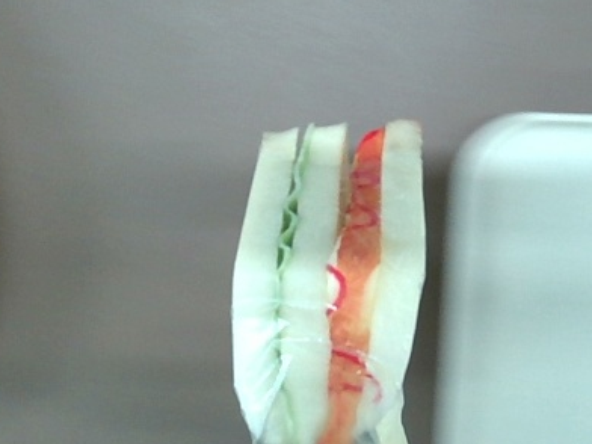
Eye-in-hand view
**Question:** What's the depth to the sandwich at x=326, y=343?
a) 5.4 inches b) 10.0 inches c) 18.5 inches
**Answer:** a)

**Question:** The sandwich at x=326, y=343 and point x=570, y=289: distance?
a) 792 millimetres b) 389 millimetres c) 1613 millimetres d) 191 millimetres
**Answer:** d)

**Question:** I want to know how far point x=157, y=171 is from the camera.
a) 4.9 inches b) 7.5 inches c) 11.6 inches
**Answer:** c)

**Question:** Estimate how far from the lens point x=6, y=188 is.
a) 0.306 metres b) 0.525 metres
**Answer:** a)

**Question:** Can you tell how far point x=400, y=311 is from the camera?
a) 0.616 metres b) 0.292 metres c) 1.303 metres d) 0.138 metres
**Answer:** d)

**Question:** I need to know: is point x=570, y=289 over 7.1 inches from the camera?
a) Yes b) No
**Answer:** a)

